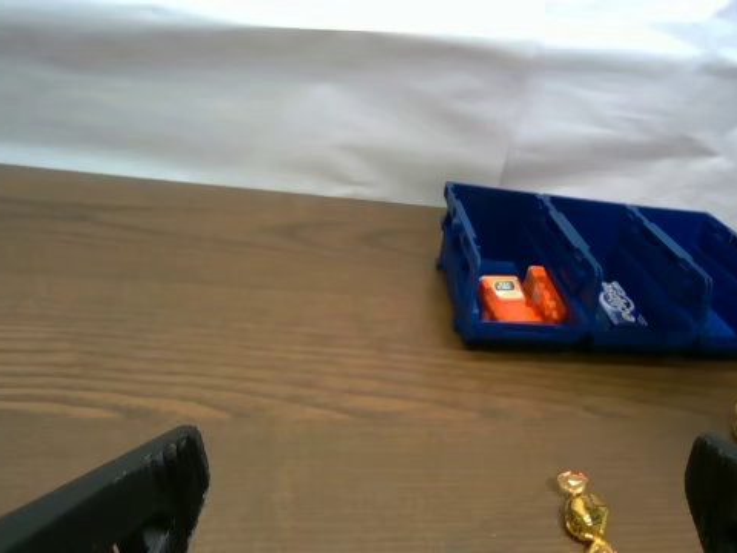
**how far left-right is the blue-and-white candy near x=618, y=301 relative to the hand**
14.9 centimetres to the right.

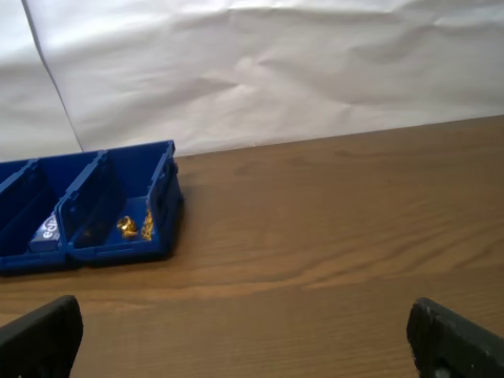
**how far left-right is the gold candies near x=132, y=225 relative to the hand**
14.9 centimetres to the left.

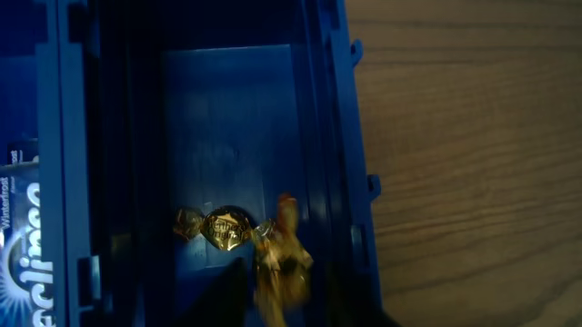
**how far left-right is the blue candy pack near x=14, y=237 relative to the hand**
11.3 centimetres to the left.

